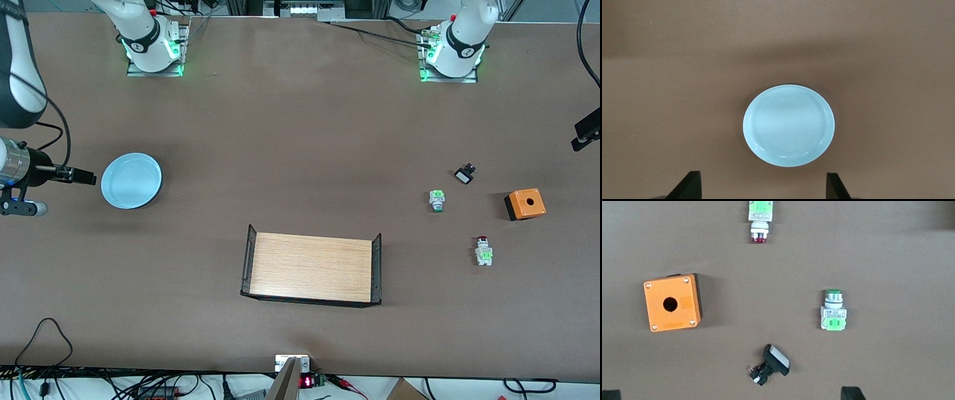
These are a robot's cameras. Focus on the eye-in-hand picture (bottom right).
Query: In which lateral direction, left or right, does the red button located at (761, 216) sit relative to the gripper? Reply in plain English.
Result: In this image, the red button located at (761, 216) sits on the gripper's right.
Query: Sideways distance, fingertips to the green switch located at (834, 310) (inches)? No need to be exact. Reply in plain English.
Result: The off-center distance of the green switch located at (834, 310) from the gripper centerline is 5 in to the right.
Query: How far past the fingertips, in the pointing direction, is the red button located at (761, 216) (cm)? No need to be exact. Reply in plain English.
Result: Along the gripper's pointing direction, the red button located at (761, 216) lies ahead of the fingertips by 43 cm.
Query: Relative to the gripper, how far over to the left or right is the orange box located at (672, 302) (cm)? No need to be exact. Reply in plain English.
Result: The horizontal offset in the image from the tool tip to the orange box located at (672, 302) is 12 cm to the left.
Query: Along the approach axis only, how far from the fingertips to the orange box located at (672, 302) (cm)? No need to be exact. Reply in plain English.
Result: Moving straight along its axis, the tool tip reaches the level of the orange box located at (672, 302) after 40 cm.
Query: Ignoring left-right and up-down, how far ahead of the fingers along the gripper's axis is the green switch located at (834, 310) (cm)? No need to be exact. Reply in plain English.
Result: Only counting the approach direction, the green switch located at (834, 310) is forward of the fingertip plane by 42 cm.
